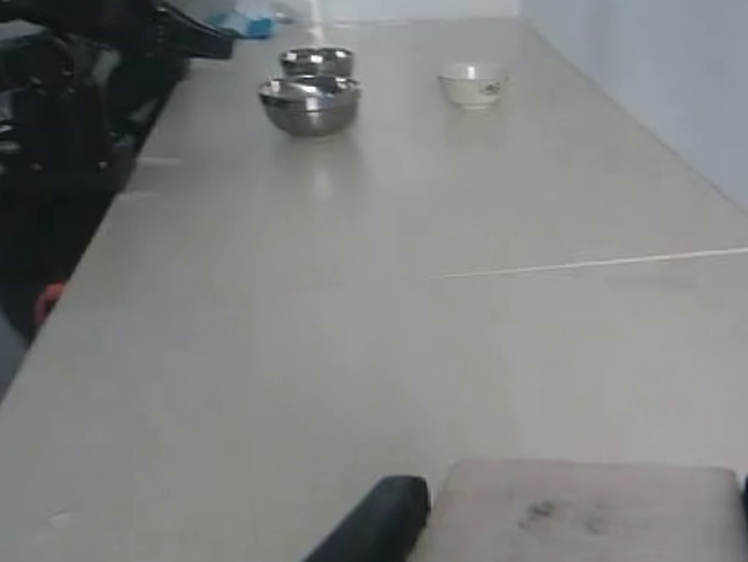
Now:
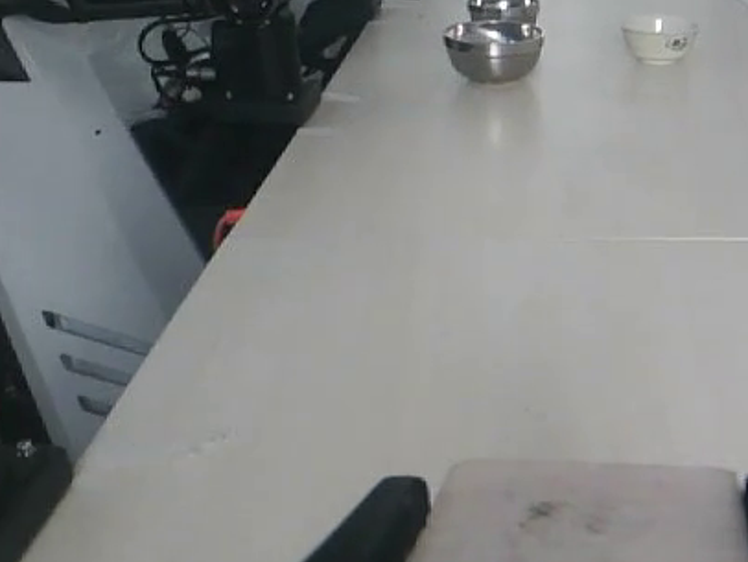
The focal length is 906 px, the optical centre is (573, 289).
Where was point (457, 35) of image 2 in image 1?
[274, 92]
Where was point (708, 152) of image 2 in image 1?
[528, 187]
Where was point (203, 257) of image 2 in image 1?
[25, 337]
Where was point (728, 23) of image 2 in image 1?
[538, 65]
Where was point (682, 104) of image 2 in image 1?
[501, 144]
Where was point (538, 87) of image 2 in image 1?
[360, 138]
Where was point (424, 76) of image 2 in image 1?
[243, 134]
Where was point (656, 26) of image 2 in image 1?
[470, 73]
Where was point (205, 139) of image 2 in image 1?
[11, 214]
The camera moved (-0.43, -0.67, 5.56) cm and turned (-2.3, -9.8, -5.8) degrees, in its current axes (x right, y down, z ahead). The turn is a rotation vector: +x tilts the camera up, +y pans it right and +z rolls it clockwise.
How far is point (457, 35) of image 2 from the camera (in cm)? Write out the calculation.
In image 1: (274, 92)
Lens distortion: small
With the camera's turn undone = (274, 92) rotated by (2.3, 9.8, 5.8) degrees = (458, 41)
Disparity in y = 41 - 35 = 6 px, too small to triangulate
Depth ≈ 122.8 cm
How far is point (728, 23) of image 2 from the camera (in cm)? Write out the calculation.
In image 1: (538, 65)
Lens distortion: small
With the camera's turn undone = (538, 65) rotated by (2.3, 9.8, 5.8) degrees = (719, 29)
Disparity in x = 719 - 728 = -9 px, too small to triangulate
Depth ≈ 154.2 cm
